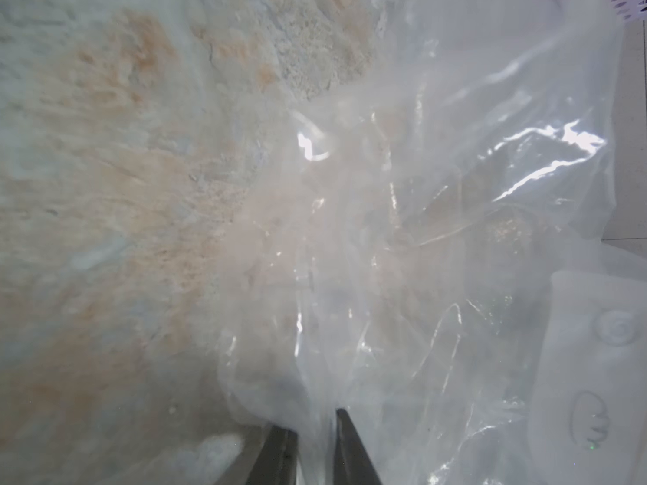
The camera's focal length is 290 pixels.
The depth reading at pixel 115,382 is 6.4cm.
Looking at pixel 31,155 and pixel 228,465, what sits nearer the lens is pixel 31,155.
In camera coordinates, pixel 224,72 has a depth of 8.3cm.
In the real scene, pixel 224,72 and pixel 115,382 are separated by 8.0cm, point to point.
